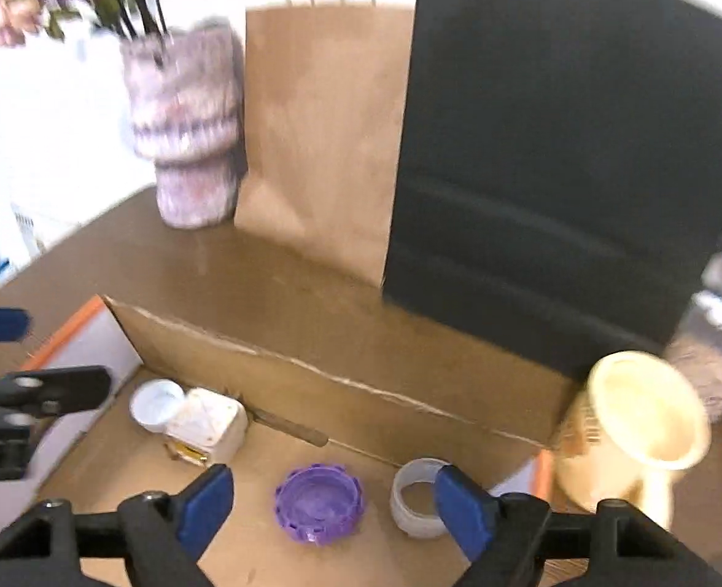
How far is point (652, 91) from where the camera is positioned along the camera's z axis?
23.1 centimetres

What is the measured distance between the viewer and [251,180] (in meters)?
0.515

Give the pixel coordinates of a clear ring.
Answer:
(417,503)

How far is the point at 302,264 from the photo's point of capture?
0.477 m

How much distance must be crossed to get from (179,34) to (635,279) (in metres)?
0.464

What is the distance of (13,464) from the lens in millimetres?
100

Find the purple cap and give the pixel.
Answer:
(319,503)

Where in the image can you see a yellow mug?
(641, 438)

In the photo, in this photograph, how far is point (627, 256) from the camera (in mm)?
297

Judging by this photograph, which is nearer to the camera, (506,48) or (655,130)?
(655,130)

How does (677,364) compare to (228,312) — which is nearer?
(677,364)

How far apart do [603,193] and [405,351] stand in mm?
208

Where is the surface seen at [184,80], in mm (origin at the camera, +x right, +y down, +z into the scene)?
(-176, -227, 414)

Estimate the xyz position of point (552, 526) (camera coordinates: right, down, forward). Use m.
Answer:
(0.041, 0.047, 0.081)

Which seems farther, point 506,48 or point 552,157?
point 552,157

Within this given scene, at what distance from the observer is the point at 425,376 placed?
0.366 m

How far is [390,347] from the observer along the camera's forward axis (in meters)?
0.389

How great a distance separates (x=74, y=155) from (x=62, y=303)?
19.93 inches

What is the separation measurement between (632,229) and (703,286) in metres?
0.076

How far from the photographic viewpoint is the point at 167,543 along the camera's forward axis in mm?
66
